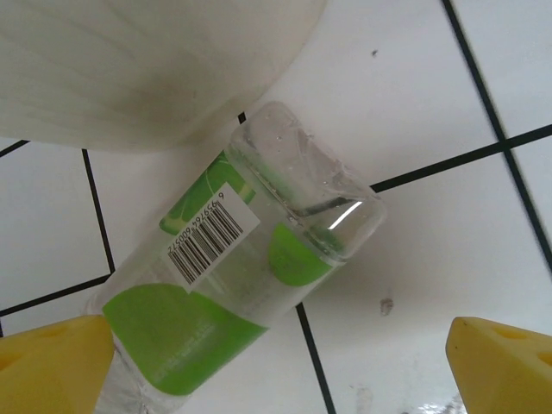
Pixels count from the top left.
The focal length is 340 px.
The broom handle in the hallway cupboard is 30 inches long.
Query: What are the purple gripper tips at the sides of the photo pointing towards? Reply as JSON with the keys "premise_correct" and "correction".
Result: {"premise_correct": false, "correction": "The gripper tips are yellow, not purple."}
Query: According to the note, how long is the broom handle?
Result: 30 inches
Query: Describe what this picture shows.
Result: A clear plastic container with a green and white label and a barcode lies on white tiles with dark grout lines, beside a large pale rounded object, with two yellow gripper tips at the edges.
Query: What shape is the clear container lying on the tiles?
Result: It is roughly a long box shape with rounded corners.
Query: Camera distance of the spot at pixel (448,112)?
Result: 5 inches
